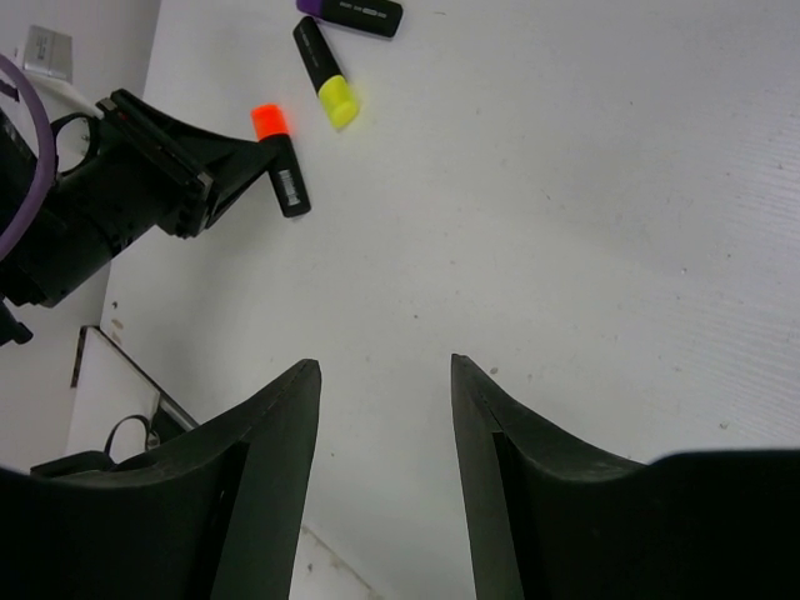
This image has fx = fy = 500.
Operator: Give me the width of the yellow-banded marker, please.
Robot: 1.0 inches
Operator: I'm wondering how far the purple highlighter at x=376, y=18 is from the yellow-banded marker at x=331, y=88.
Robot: 2.4 inches
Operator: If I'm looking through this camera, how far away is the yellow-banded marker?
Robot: 15.0 inches
